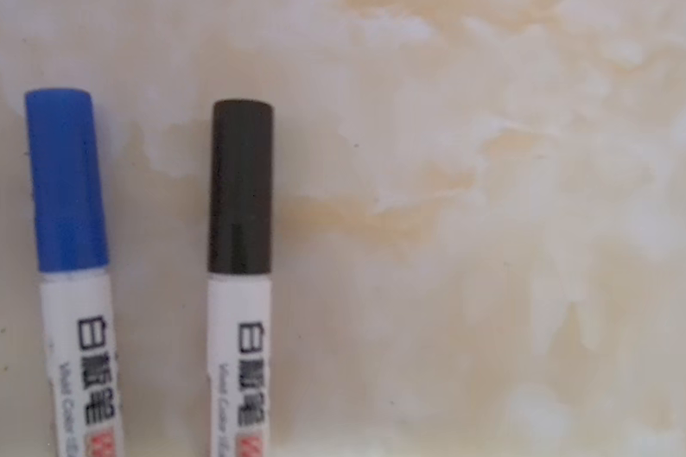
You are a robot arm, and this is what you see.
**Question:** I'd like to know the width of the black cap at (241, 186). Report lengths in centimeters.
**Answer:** 1.3 cm.

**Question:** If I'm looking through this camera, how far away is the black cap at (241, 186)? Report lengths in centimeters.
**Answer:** 12.1 cm.

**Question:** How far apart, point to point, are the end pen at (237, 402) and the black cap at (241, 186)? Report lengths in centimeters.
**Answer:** 4.3 cm.

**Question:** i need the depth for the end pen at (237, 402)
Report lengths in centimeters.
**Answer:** 12.3 cm.

